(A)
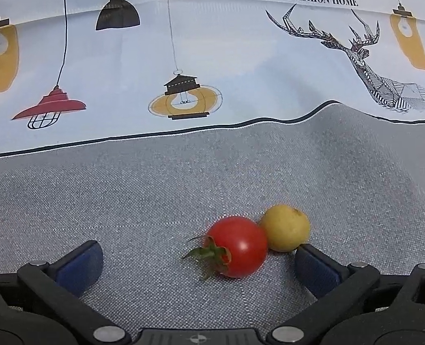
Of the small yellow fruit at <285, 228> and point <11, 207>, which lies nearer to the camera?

The small yellow fruit at <285, 228>.

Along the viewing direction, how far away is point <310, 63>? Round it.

31 centimetres.

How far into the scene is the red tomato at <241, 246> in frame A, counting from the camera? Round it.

13 centimetres.

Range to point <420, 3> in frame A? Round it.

37 centimetres.

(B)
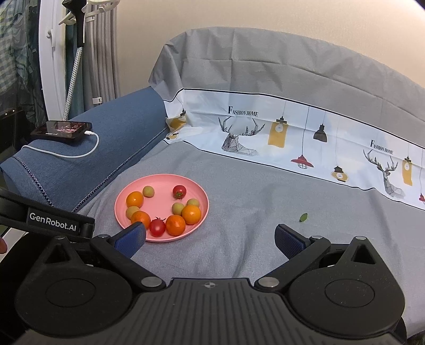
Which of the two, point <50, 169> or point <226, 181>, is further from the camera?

Point <226, 181>.

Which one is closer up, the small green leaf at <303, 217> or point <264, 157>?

The small green leaf at <303, 217>.

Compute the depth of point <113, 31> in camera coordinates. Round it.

76 centimetres.

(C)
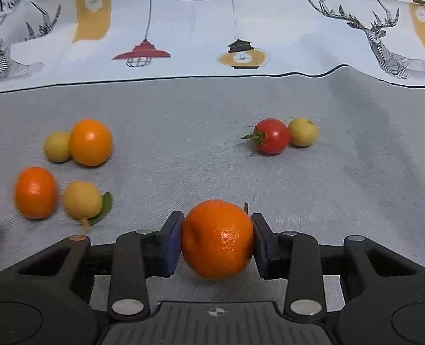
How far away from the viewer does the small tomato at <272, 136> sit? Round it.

23 centimetres.

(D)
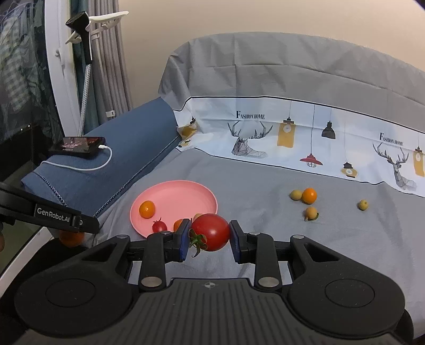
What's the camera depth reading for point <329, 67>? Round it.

54 centimetres.

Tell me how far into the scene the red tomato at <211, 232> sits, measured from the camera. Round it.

12 centimetres.

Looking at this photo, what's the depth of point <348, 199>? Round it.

43 centimetres.

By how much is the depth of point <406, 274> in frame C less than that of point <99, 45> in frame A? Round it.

25 centimetres.

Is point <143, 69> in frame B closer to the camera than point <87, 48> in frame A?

No.

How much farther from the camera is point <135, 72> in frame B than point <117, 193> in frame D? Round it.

46 centimetres.

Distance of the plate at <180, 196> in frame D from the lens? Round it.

48 centimetres.

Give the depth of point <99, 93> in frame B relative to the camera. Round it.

77 centimetres.

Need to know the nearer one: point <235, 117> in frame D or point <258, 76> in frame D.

Point <258, 76> in frame D.

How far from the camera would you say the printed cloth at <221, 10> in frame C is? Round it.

42 centimetres.

